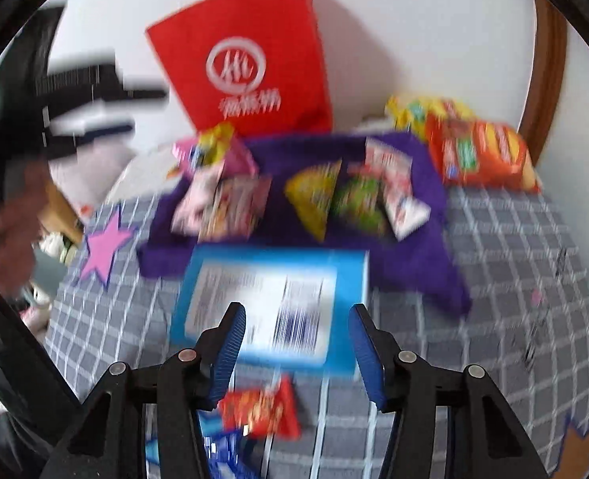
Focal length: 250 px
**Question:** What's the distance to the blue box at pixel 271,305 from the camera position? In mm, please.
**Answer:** roughly 170 millimeters

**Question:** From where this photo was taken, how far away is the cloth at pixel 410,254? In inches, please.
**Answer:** roughly 8.3 inches

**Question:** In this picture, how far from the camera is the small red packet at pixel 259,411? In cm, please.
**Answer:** roughly 16.1 centimeters

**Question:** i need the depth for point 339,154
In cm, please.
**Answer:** roughly 32.1 centimeters

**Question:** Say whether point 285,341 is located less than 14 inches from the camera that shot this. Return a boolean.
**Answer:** true

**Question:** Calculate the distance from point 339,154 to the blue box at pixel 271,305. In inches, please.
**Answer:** roughly 9.4 inches

